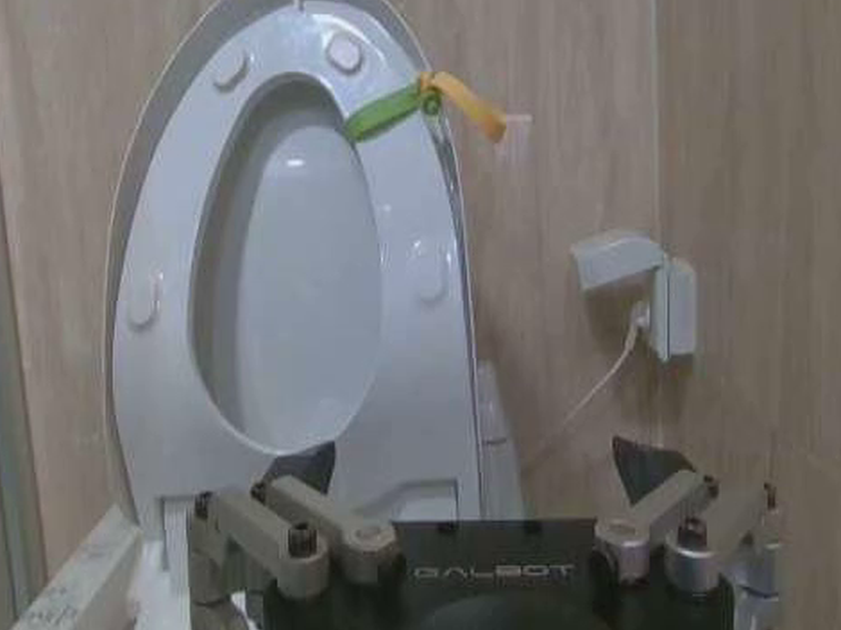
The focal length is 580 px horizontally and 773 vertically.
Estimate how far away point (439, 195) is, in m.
0.582
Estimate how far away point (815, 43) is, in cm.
48.8
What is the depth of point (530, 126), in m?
0.911
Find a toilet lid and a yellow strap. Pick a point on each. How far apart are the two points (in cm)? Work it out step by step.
Toilet lid: at (288, 281), depth ≈ 64.9 cm
Yellow strap: at (435, 79), depth ≈ 58.0 cm
Difference in the image plane ≈ 22.6 cm
Depth difference = 64.9 − 58.0 = 6.9 cm
Straight-line distance = √(difference in the image plane² + depth difference²) = √(22.6² + 6.9²) = 23.6 cm
